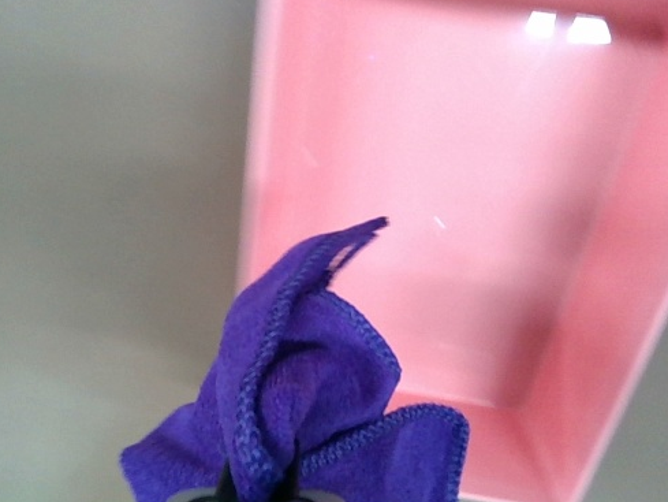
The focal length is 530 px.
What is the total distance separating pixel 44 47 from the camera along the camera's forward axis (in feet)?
1.20

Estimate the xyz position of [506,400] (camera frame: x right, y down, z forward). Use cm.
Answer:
(14.5, 12.7, 45.1)

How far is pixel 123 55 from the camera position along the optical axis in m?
0.37

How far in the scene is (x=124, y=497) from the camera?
20.70 inches

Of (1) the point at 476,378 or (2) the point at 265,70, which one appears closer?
(2) the point at 265,70

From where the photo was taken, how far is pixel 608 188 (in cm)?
38.5

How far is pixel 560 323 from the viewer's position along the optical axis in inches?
16.56

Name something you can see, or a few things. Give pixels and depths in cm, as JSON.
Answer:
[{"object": "bin", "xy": [462, 207], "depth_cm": 39.3}, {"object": "cloth", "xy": [299, 383], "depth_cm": 15.2}]

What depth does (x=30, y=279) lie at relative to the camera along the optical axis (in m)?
0.44

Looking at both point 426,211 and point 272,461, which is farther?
point 426,211

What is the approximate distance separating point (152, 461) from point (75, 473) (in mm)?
437

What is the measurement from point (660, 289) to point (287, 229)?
24.2 cm

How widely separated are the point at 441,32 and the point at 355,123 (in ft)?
0.26

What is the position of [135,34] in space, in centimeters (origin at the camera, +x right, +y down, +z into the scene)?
(-13.6, -14.8, 36.1)

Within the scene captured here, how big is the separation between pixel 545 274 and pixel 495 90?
0.14m

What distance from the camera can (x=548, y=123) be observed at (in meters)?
0.37

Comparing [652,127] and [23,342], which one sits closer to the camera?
[652,127]

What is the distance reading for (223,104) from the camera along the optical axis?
1.233 ft
